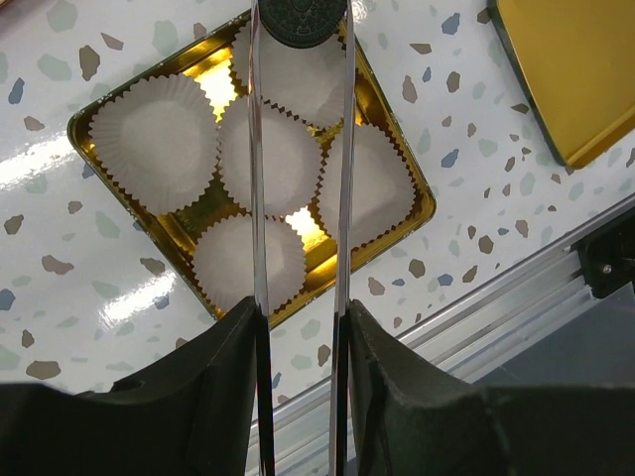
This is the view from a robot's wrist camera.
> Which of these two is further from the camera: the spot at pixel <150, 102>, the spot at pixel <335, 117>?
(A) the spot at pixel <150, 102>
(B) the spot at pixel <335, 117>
B
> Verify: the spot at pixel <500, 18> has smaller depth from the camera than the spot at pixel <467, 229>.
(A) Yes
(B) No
A
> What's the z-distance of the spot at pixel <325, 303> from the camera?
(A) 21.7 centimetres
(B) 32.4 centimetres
B
